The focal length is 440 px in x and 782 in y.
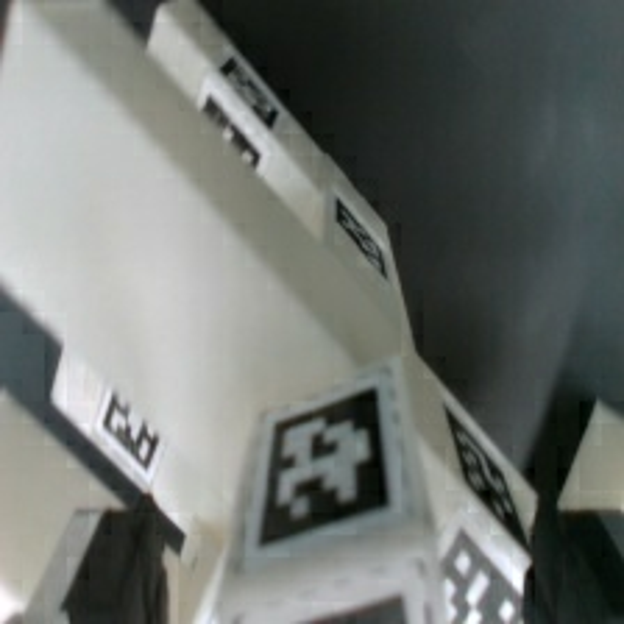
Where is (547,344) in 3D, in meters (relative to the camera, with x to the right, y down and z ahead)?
(0.100, 0.009, 0.192)

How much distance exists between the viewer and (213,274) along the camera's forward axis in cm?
8.7

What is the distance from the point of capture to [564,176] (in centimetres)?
17.7

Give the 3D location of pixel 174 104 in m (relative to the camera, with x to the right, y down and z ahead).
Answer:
(-0.032, -0.026, 0.099)

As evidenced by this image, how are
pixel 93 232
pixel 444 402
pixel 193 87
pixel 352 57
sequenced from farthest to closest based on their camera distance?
pixel 352 57 > pixel 193 87 > pixel 444 402 > pixel 93 232

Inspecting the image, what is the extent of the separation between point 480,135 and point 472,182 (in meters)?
0.01

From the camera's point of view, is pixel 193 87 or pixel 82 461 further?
pixel 82 461

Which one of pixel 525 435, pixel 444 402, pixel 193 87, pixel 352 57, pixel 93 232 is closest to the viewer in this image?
pixel 93 232

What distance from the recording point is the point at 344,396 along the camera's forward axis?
8.3 cm

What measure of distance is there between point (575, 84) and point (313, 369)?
0.459 feet

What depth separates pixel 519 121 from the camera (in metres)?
0.17

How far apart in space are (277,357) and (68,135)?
0.05 metres

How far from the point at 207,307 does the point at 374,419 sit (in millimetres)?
36

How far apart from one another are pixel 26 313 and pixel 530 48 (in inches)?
8.70

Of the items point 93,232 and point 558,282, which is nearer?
point 93,232

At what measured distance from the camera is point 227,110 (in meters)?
0.15

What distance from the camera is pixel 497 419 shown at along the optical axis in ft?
0.66

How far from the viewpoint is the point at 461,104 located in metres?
0.17

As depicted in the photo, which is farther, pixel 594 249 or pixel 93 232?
pixel 594 249

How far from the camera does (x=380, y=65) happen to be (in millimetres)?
171

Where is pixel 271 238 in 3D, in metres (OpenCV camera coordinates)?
(-0.010, -0.008, 0.095)

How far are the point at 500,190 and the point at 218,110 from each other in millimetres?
112

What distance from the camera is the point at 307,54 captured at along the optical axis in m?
0.17
